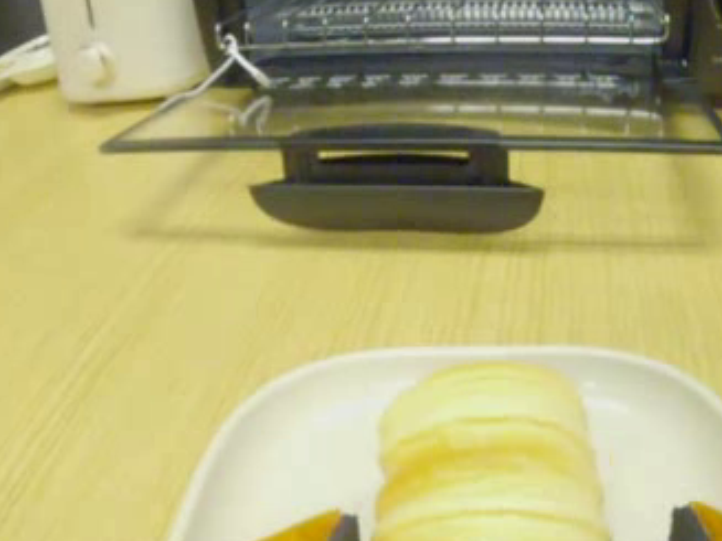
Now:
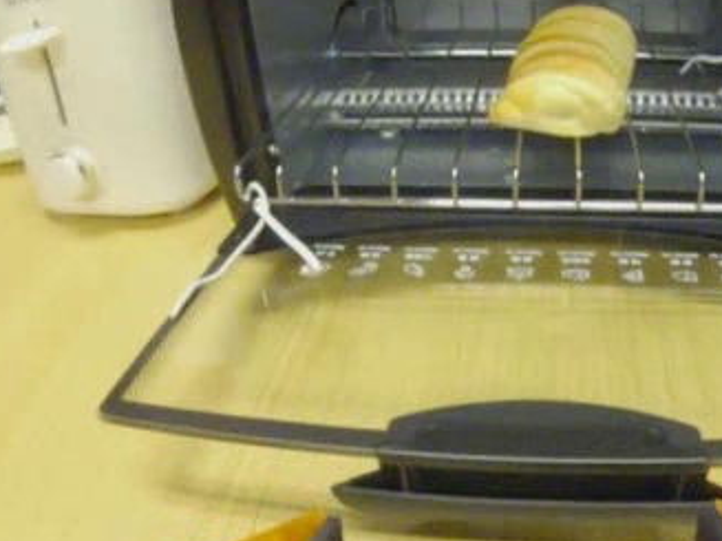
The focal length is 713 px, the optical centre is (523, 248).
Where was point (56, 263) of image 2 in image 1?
[71, 138]
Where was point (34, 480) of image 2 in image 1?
[41, 239]
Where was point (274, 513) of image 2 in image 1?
[215, 239]
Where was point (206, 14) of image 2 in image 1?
out of view
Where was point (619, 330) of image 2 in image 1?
hidden
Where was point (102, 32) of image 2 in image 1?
out of view
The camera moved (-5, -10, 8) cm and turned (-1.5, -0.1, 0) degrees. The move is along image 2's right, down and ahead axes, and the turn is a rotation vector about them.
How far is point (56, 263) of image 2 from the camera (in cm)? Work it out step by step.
In image 1: (71, 138)
Lens distortion: too large to triangulate
Depth ≈ 29.7 cm
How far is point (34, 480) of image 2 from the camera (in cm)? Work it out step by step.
In image 1: (41, 239)
Lens distortion: too large to triangulate
Depth ≈ 18.3 cm
